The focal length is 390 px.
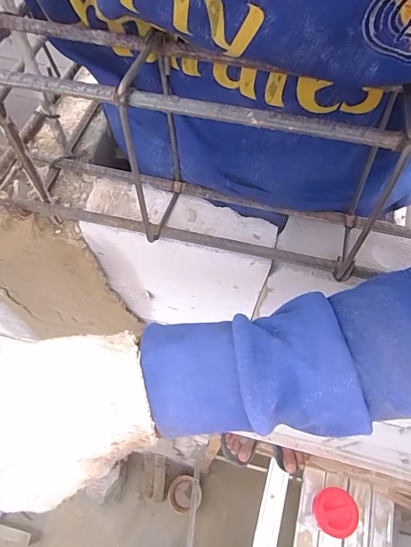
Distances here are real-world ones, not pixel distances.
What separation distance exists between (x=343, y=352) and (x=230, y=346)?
0.199 feet

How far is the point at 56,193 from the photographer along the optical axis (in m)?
0.36

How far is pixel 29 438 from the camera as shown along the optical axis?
20.6cm

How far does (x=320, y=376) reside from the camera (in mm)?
202

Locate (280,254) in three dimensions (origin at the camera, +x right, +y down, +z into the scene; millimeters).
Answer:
(60, -15, 310)

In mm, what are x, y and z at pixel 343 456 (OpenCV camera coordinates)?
(351, 469, 994)

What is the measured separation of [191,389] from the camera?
0.736 feet

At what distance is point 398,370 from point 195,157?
0.21 meters

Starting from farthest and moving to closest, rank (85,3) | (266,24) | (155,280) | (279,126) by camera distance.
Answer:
(155,280), (85,3), (279,126), (266,24)

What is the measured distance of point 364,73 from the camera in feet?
0.64

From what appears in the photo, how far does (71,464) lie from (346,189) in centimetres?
27.0

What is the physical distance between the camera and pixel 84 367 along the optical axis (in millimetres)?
227

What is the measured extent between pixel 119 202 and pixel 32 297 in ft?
0.75

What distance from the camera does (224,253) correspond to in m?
0.33

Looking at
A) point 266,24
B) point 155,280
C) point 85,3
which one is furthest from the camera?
point 155,280

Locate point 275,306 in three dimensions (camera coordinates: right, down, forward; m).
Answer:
(0.070, 0.033, 0.387)

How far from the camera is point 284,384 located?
8.29 inches

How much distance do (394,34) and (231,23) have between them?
0.07 m

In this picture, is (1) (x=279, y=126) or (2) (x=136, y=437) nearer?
(1) (x=279, y=126)

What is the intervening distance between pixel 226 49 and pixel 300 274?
186mm

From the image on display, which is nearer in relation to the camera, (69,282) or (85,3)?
(85,3)

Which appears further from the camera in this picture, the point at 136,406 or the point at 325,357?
the point at 136,406

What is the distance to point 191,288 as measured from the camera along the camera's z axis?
16.04 inches
